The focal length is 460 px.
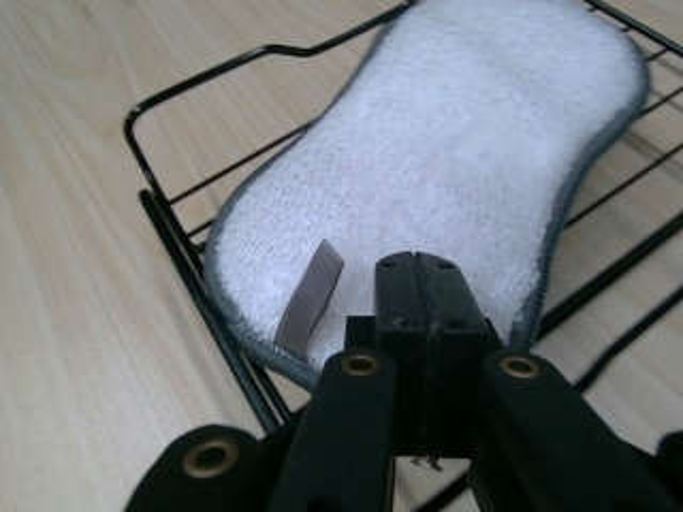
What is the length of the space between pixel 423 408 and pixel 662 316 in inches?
4.83

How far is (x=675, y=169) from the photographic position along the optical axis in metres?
0.182

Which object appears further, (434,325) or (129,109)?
(129,109)

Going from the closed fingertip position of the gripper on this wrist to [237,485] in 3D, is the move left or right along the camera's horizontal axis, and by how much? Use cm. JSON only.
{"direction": "left", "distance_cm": 2.7}

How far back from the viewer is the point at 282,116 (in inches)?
8.82

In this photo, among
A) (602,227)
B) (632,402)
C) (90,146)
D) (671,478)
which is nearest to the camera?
(671,478)

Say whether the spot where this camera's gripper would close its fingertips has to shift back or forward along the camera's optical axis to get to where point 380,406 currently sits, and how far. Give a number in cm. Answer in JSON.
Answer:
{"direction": "back", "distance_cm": 5.0}

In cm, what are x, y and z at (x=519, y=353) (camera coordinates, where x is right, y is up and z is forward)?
(2.9, -1.6, 7.3)

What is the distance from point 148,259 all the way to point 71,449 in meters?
0.073

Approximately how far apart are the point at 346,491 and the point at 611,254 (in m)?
0.157

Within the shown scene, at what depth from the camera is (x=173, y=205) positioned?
20.4 cm

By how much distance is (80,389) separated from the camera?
169 mm

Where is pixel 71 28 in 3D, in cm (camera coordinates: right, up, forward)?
(-15.9, 13.5, 28.1)

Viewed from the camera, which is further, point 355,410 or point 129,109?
point 129,109

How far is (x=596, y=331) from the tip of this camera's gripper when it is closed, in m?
0.086

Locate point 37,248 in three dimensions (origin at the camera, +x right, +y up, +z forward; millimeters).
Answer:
(-129, 3, 202)

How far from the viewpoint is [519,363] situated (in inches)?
2.78

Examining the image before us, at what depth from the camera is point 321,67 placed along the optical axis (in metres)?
0.239

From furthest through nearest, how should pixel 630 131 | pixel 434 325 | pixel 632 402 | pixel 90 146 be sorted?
pixel 90 146 > pixel 630 131 > pixel 632 402 > pixel 434 325

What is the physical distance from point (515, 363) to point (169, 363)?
0.134 m

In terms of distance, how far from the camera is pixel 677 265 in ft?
0.529

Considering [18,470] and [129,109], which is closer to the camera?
[18,470]

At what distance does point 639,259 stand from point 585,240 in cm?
1.9

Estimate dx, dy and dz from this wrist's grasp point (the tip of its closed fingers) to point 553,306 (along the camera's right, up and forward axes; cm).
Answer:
(6.1, -0.9, 4.9)

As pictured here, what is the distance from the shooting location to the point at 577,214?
177mm

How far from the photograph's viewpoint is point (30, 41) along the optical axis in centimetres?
28.0

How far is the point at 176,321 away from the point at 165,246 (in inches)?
1.27
